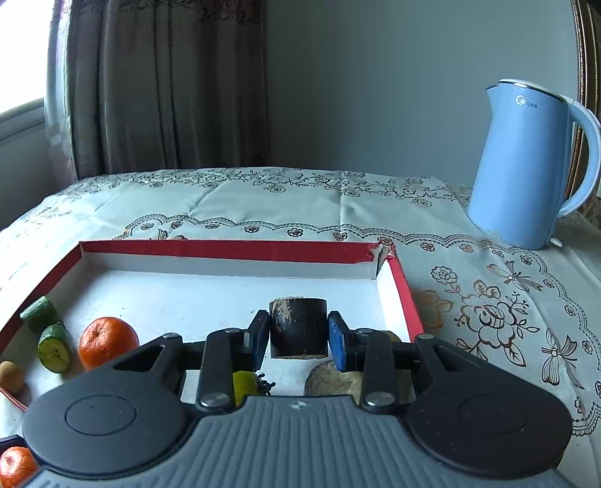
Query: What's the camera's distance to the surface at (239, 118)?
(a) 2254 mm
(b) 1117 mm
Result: (b)
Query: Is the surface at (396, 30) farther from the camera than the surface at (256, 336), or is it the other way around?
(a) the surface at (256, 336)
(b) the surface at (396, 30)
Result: (b)
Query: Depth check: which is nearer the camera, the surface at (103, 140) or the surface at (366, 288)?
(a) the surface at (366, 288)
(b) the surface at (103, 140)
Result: (a)
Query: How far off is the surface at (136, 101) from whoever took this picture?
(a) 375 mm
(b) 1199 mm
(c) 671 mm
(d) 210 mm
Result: (c)
